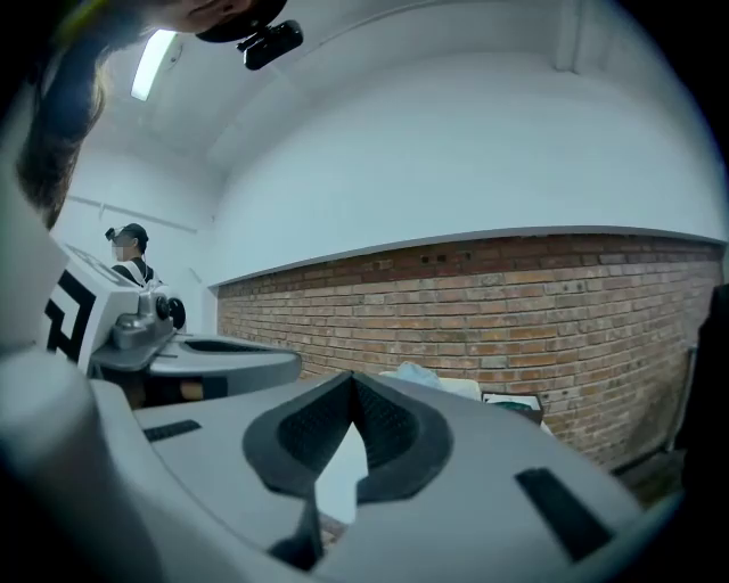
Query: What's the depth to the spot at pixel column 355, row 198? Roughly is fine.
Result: 31 inches
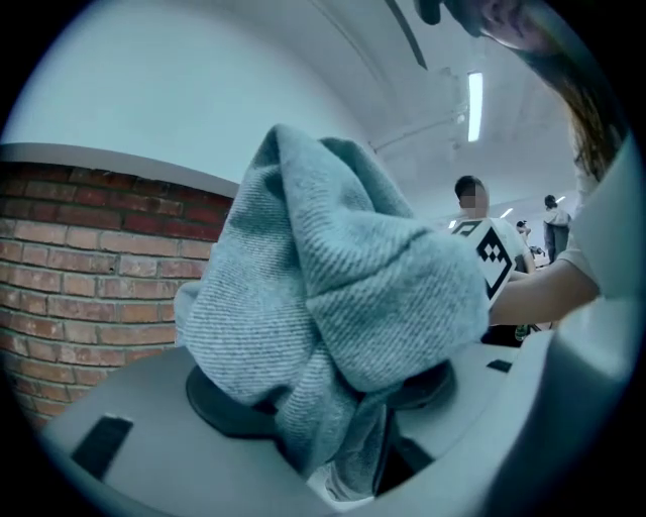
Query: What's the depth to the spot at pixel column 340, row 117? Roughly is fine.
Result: 43 inches
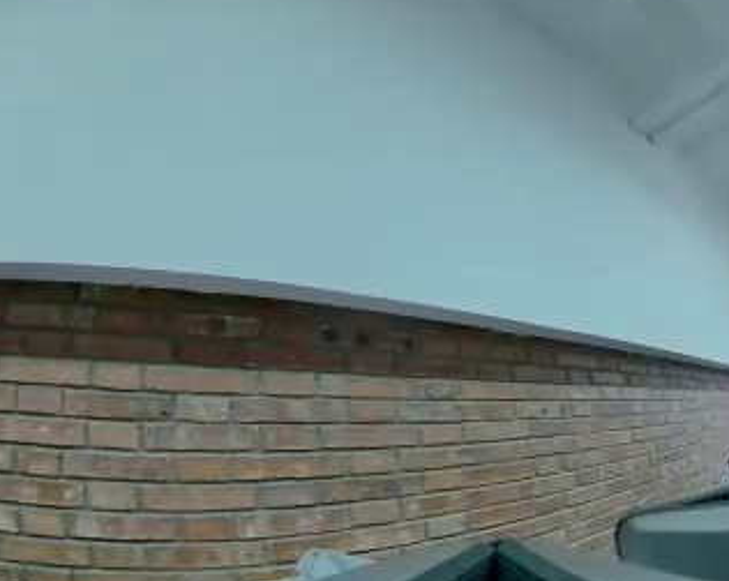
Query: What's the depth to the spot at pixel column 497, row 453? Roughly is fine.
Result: 31 inches
